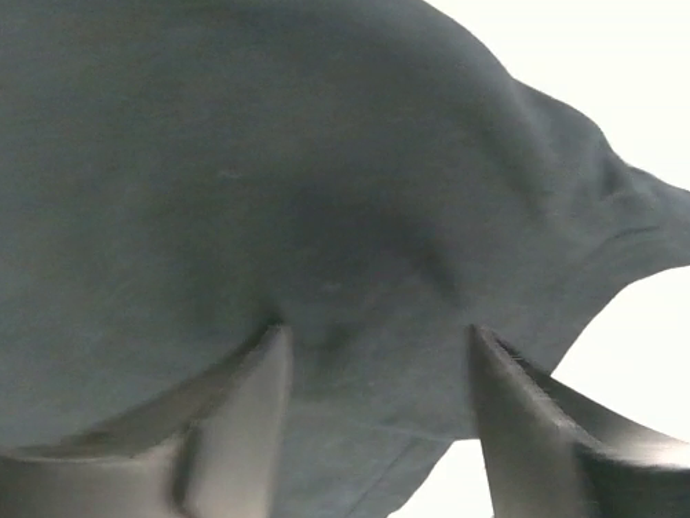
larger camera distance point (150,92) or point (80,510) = point (150,92)
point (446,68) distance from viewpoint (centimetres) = 11.4
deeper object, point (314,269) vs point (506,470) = point (314,269)
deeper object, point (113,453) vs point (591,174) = point (591,174)
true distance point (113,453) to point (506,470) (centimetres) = 6.6
